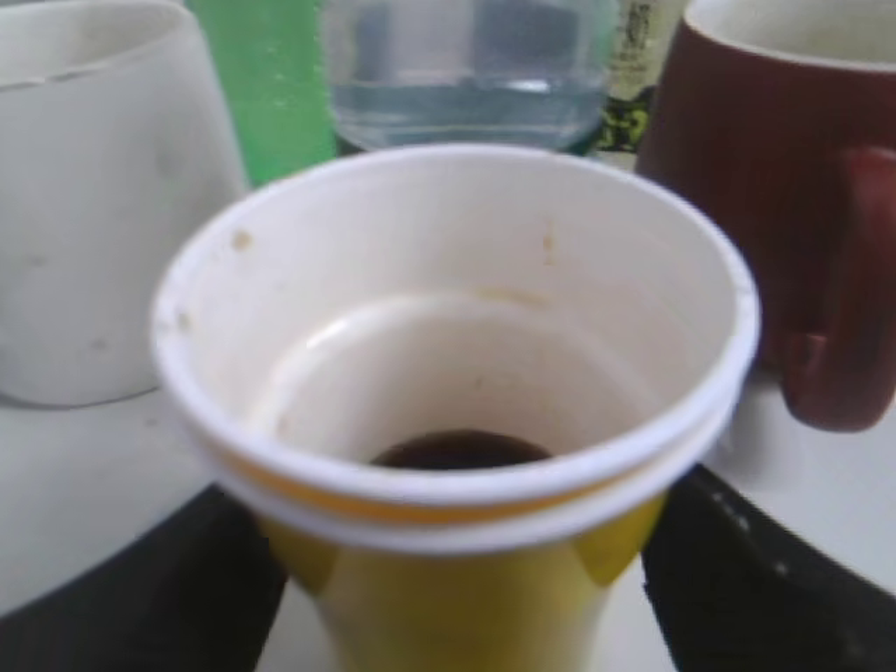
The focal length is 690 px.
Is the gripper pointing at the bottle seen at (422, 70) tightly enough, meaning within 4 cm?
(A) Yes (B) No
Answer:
B
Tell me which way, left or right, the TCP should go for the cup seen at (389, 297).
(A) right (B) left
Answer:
B
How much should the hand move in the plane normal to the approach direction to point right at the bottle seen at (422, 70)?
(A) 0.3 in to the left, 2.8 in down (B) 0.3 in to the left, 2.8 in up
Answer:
B
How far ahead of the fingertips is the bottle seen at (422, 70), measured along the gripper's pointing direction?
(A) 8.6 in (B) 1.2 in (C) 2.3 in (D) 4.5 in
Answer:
B
